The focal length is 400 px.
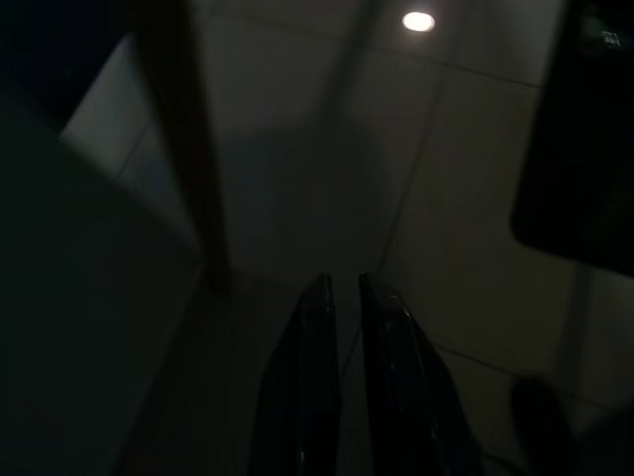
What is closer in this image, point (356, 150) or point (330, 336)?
point (330, 336)

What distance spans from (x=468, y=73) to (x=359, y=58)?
24.0 cm

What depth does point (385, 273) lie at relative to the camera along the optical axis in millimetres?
733

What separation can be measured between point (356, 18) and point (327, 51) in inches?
4.41

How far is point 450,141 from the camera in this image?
80.8 cm

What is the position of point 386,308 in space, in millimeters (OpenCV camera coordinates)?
(15, 15, 87)

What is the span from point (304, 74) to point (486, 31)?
42.3 centimetres

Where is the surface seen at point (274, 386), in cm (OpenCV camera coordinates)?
(-0.8, 2.7, 7.4)

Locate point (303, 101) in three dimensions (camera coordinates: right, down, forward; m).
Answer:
(-0.028, -0.298, 0.851)

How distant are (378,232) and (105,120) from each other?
25.55 inches

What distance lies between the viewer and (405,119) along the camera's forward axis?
82.8 cm

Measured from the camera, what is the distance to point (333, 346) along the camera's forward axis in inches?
3.17

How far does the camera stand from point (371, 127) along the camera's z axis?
2.713ft

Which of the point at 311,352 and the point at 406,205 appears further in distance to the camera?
the point at 406,205

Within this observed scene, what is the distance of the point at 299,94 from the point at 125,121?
38.9 centimetres

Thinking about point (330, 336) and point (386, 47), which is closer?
point (330, 336)

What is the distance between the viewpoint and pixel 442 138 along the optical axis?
0.812 m

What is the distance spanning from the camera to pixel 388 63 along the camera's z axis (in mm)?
867

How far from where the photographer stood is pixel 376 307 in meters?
0.087

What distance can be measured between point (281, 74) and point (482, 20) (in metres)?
0.475

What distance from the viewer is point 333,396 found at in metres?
0.071
